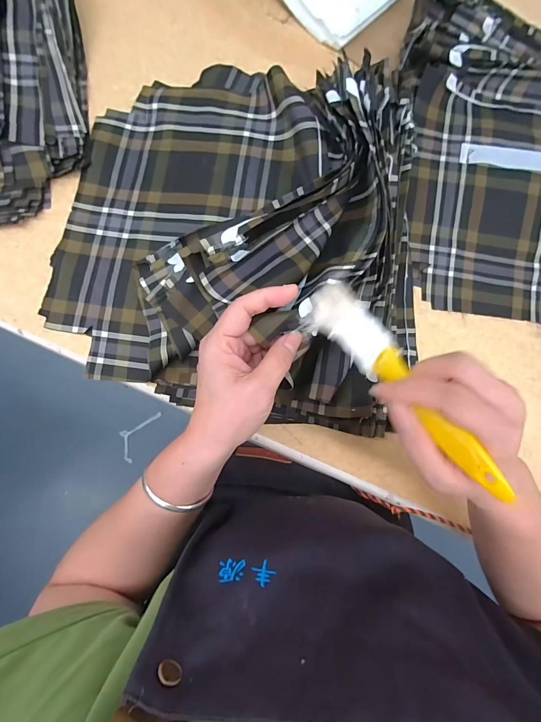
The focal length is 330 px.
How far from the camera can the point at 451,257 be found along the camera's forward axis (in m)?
0.412

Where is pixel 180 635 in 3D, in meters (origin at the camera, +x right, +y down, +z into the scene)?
(-0.048, 0.146, 0.178)

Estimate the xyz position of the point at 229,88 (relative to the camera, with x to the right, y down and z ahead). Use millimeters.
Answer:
(-49, -323, 396)

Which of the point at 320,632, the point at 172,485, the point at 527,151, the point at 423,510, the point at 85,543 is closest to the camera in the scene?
the point at 320,632

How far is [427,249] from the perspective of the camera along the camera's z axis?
0.412 metres

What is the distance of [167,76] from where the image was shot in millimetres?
406

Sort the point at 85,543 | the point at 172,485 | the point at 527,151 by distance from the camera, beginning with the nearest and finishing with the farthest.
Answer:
the point at 172,485 → the point at 85,543 → the point at 527,151

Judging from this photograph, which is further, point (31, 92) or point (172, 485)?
point (31, 92)

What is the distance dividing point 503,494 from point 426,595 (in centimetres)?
10.5

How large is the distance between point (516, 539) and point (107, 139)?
54.8cm

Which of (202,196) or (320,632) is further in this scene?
(202,196)

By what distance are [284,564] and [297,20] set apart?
2.038 feet

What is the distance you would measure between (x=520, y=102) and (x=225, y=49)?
14.92 inches

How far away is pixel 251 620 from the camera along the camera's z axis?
195mm

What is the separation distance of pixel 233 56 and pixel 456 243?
0.369 metres

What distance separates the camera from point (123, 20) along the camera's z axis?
0.405 metres

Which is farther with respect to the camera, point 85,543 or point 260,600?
point 85,543

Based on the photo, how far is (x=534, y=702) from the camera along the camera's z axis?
0.179 meters

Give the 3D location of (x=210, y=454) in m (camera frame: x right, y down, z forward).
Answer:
(-0.044, 0.067, 0.241)

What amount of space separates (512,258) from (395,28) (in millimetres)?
343

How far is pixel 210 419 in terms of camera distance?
0.239 m

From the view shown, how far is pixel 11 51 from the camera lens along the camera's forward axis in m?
0.363

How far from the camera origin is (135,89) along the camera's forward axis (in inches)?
15.77
